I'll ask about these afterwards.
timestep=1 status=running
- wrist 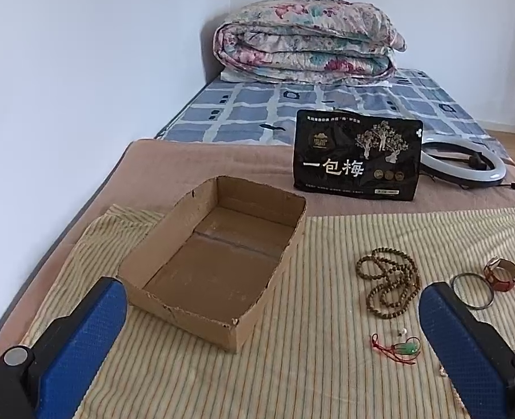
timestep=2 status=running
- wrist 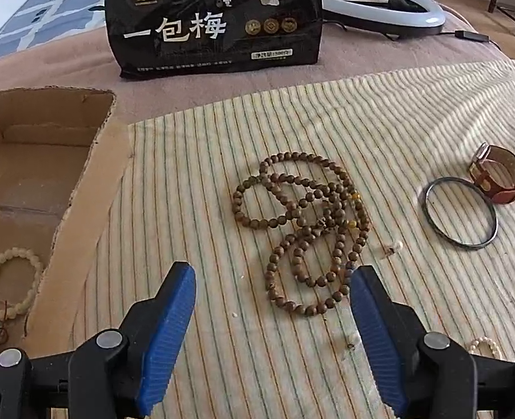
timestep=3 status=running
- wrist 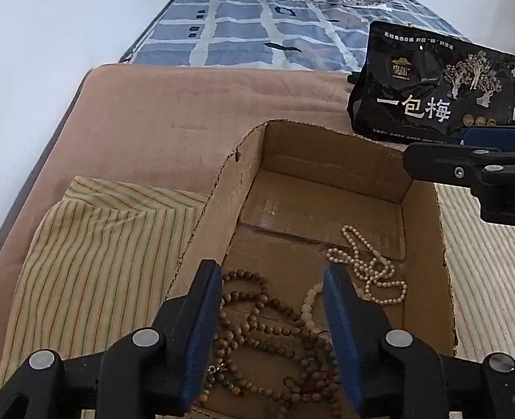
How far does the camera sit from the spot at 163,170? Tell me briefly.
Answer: That's 36.5 cm.
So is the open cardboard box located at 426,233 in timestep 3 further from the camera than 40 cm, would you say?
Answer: nope
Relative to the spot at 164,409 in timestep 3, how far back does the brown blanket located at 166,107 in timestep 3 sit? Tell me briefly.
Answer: Around 38.1 cm deeper.
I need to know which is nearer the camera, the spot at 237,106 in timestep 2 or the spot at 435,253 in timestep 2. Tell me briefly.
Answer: The nearer one is the spot at 435,253 in timestep 2.
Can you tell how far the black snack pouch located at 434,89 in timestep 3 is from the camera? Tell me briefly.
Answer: 39.6 cm from the camera.
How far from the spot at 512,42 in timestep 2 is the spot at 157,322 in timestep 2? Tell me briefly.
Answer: That's roughly 186.3 cm.
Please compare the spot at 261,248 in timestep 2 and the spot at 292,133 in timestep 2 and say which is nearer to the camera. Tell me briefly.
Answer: The spot at 261,248 in timestep 2 sits closer.
